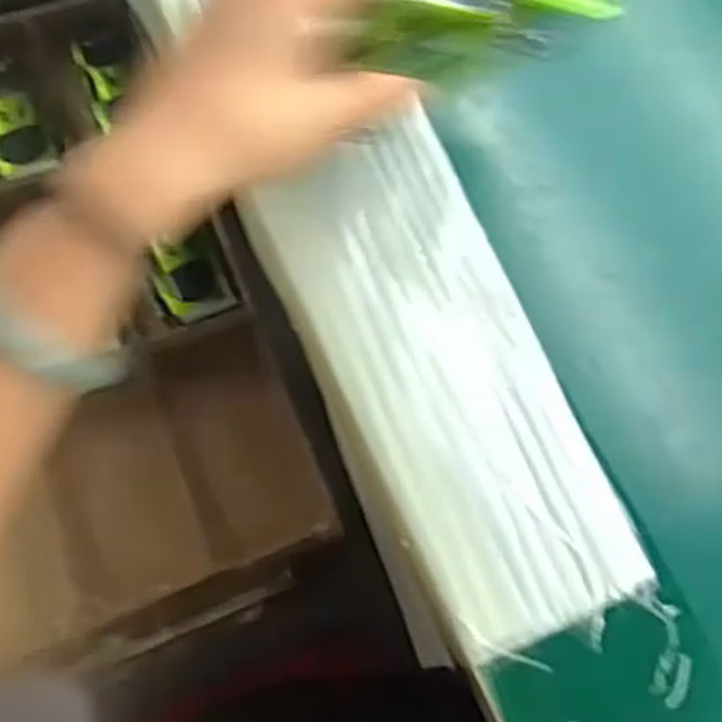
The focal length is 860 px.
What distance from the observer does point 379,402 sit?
0.359 meters

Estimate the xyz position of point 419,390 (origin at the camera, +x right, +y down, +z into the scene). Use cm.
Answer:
(2.3, 1.1, 36.0)

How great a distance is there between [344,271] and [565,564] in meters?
0.144

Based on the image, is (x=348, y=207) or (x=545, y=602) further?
(x=348, y=207)

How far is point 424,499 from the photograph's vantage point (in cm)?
34.8

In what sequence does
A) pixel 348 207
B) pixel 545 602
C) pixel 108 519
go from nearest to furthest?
pixel 545 602 < pixel 348 207 < pixel 108 519

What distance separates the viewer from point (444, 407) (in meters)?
0.360

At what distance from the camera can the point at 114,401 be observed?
577 millimetres

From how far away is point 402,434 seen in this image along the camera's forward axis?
355 mm

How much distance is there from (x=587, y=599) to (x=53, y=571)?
0.335 m

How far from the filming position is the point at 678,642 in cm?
34.4

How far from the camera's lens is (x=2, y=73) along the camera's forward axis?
626 mm

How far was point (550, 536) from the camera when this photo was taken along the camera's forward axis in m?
0.350

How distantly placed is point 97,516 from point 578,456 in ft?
1.058

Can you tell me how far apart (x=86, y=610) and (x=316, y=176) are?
288 mm

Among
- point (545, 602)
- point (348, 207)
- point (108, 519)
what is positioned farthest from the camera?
point (108, 519)

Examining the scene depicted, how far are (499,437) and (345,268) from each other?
0.311 ft

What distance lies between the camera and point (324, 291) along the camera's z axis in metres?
0.372

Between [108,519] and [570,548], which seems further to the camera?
[108,519]

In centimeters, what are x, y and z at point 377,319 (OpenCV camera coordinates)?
(0.7, -1.9, 37.1)

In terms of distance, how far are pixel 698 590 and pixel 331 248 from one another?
47.0cm

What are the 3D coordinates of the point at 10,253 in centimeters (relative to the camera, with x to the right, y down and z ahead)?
(-11.0, -3.4, 26.3)
